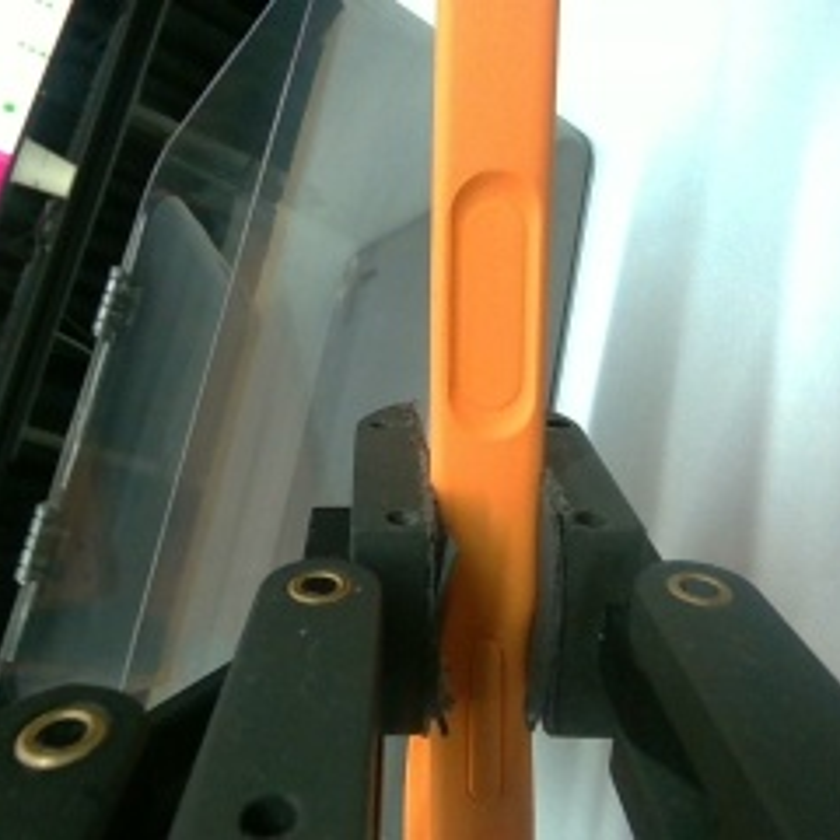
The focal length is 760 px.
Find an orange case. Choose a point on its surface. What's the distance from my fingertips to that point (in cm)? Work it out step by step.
Where the fingertips would meet: at (460, 470), depth: about 11.4 cm
Orange case: at (470, 785), depth: about 8.7 cm
Ahead = object depth - fingertip depth = 8.7 - 11.4 = -2.7 cm
Right of the fingertips: about -0.1 cm
Down from the fingertips: about 3.5 cm
Total distance = sqrt(ahead^2 + right^2 + down^2) = sqrt((-2.7)^2 + (-0.1)^2 + 3.5^2) = 4.4 cm
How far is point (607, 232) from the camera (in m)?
0.22
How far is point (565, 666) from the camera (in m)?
0.08
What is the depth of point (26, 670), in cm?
29.0
